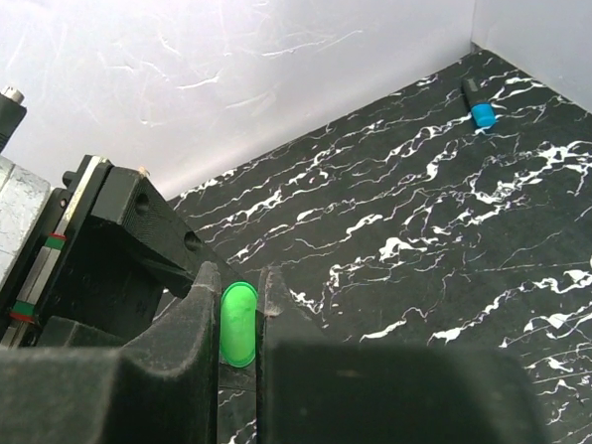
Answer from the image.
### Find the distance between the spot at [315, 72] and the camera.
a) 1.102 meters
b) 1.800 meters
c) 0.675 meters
c

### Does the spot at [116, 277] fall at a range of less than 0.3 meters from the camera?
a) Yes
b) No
a

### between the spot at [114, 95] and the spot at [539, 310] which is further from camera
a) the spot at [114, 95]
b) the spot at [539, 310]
a

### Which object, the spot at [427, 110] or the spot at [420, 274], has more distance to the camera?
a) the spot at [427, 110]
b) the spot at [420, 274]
a

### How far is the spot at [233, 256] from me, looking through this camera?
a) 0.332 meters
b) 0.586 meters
b

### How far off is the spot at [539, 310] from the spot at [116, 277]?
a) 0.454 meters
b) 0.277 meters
a

